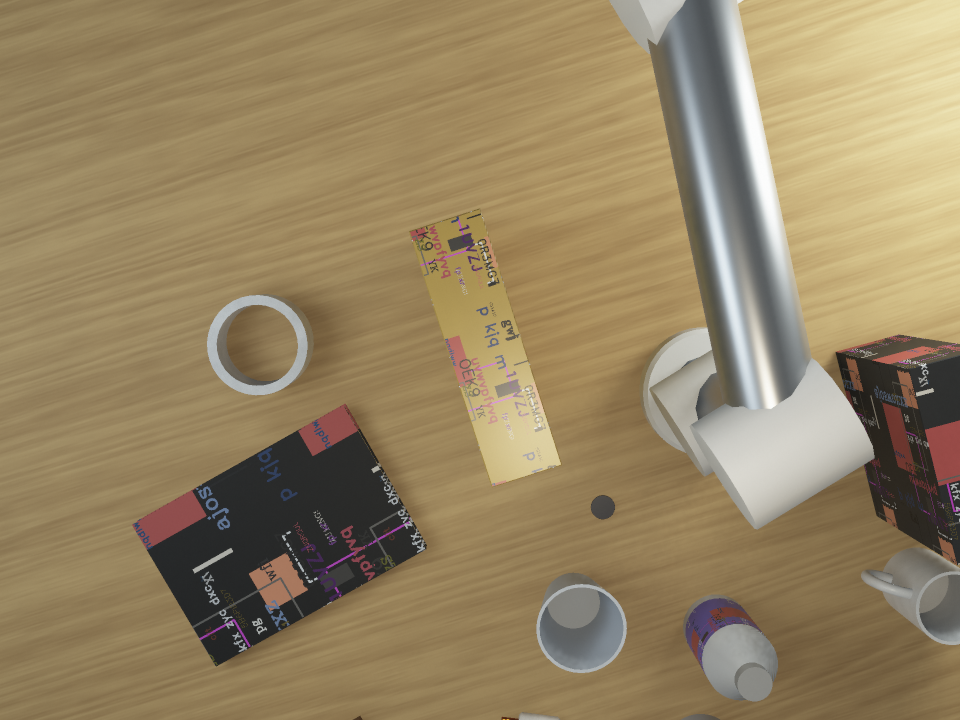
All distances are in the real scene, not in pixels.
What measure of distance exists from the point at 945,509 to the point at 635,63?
0.50m

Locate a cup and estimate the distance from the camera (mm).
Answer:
(580,624), 1260 mm

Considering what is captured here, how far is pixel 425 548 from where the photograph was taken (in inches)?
48.73

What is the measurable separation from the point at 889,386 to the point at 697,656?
0.31m

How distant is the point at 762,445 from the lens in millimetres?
915

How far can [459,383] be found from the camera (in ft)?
3.12

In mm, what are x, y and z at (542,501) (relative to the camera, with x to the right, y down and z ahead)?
(61, 139, 1255)

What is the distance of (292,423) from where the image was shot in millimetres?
1248

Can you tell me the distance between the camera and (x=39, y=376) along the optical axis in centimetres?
124.3

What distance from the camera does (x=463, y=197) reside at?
1233 millimetres

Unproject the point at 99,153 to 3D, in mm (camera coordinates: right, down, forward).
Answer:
(-366, -199, 1228)

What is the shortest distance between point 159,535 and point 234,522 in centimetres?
7.4

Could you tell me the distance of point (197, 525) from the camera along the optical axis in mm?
1234

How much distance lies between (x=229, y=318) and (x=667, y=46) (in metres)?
0.50

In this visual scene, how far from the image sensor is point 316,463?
1.23 metres

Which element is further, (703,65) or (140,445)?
(140,445)

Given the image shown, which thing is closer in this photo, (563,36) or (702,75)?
(702,75)

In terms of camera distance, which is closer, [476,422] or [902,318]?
[476,422]
